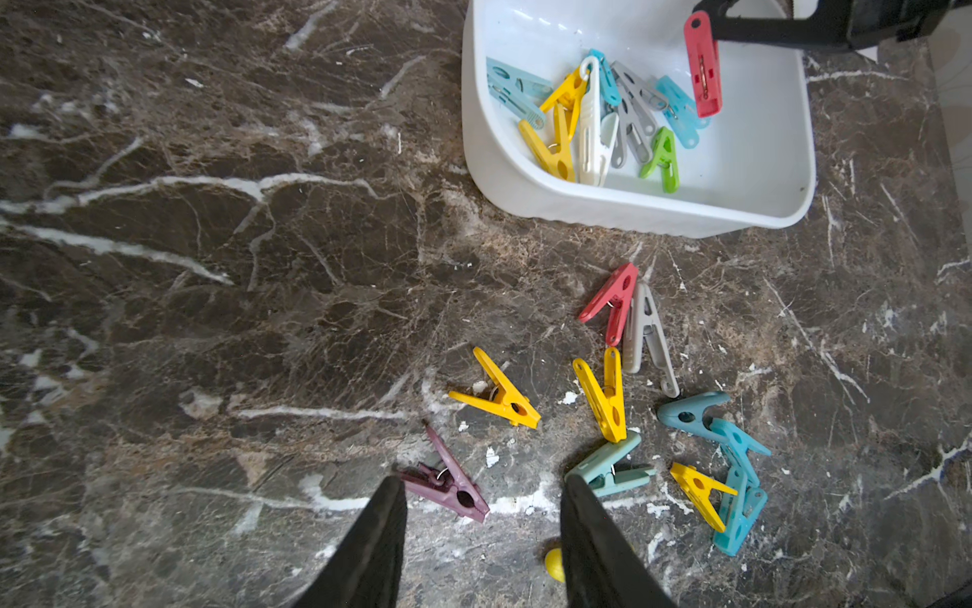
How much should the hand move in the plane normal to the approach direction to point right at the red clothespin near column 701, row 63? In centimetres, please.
Right 13.7cm, up 11.8cm.
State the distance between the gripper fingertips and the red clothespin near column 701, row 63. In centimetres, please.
Roughly 26.1cm.
